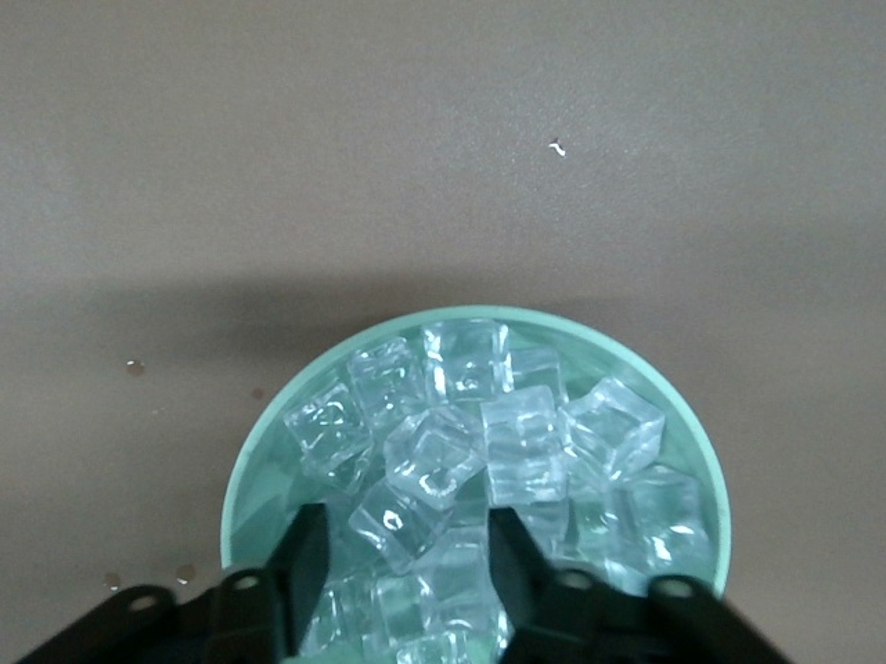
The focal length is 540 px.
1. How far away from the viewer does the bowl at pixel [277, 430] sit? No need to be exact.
6 inches
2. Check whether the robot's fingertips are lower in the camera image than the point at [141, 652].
no
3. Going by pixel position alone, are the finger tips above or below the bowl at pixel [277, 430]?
below
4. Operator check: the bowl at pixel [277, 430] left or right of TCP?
left
